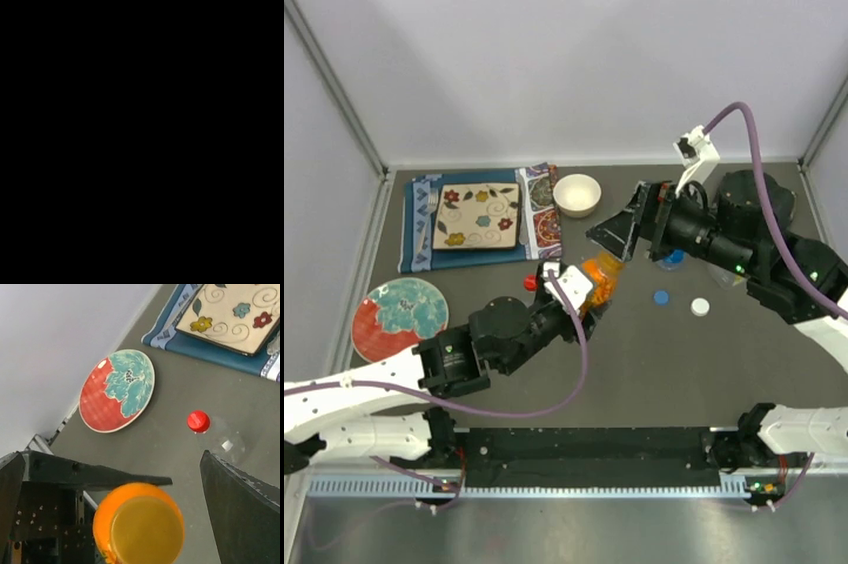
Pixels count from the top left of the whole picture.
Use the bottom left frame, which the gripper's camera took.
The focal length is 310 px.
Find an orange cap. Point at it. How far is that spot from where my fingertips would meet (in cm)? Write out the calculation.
Where the fingertips would meet: pixel (112, 457), depth ≈ 14.9 cm
Orange cap: pixel (137, 528), depth ≈ 19.0 cm
Forward = object depth - fingertip depth = 19.0 - 14.9 = 4.1 cm
Right of the fingertips ≈ 1.5 cm
Down from the fingertips ≈ 5.0 cm
Distance = sqrt(forward^2 + right^2 + down^2) = sqrt(4.1^2 + 1.5^2 + 5.0^2) = 6.6 cm
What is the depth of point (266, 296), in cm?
61.2
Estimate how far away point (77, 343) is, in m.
0.826
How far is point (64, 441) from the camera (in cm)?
80.9
